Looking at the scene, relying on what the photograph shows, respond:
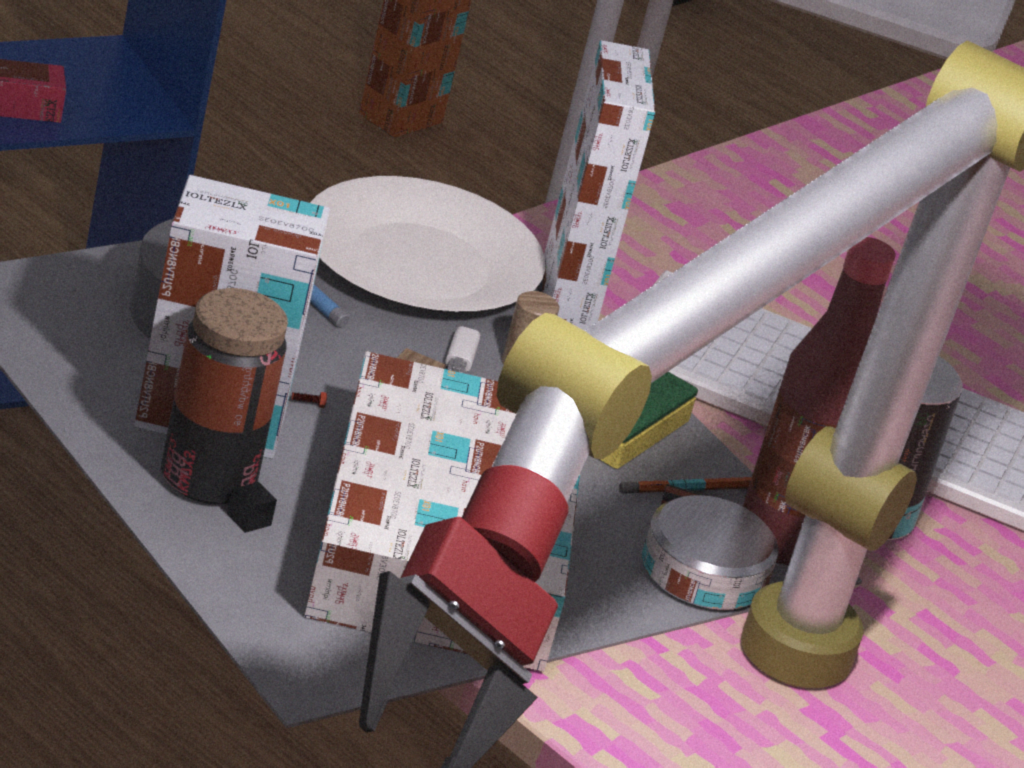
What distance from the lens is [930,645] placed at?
2177mm

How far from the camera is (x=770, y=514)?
2196mm

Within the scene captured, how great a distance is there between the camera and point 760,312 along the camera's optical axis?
244.1cm

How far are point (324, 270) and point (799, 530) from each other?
0.418 metres

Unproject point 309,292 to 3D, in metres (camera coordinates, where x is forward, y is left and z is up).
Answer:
(2.125, 0.129, 0.058)

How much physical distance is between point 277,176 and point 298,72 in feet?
0.852

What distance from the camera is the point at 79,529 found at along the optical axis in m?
3.250

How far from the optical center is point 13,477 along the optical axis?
329.6cm

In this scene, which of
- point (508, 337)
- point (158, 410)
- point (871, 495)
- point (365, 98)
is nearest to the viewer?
point (871, 495)

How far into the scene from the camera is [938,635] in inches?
86.14

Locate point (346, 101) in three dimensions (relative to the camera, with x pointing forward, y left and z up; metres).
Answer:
(4.070, 0.202, 0.345)

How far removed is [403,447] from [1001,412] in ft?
1.653

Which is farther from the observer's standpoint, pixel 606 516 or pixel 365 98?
pixel 365 98

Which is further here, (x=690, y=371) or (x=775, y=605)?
(x=690, y=371)

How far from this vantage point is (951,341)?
2505mm

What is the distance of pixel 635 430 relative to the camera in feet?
7.397

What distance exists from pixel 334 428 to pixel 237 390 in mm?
165
